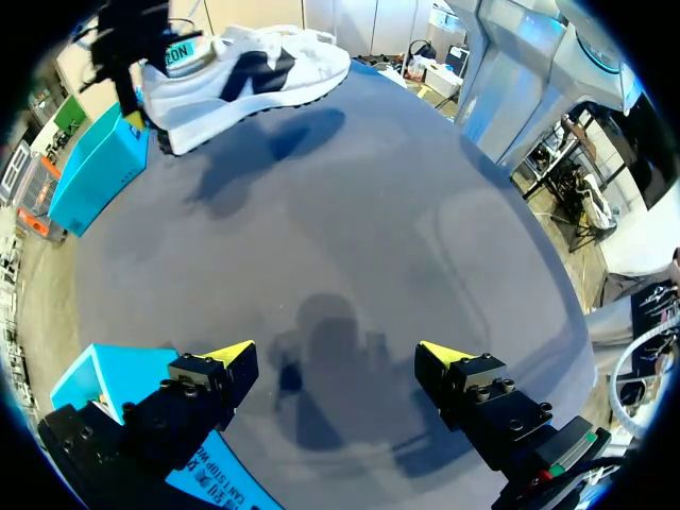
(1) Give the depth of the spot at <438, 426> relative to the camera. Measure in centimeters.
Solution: 21 cm
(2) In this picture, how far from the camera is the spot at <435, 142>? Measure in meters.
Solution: 0.35 m
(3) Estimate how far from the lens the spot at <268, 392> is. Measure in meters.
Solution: 0.22 m
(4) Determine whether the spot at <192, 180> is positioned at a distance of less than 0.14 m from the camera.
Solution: Nope
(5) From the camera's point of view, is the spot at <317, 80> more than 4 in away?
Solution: Yep
